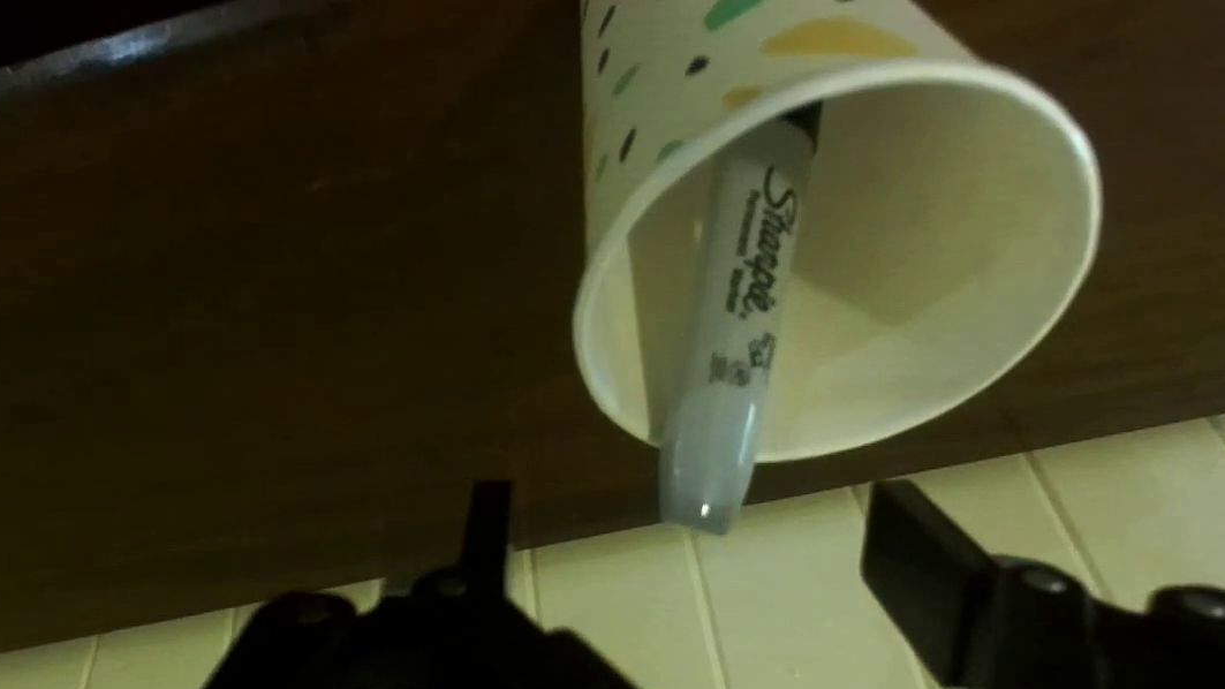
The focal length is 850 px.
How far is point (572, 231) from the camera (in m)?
0.268
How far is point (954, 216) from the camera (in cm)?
16.7
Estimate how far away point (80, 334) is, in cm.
28.3
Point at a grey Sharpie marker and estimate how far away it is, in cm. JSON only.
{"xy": [736, 289], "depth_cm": 16.8}
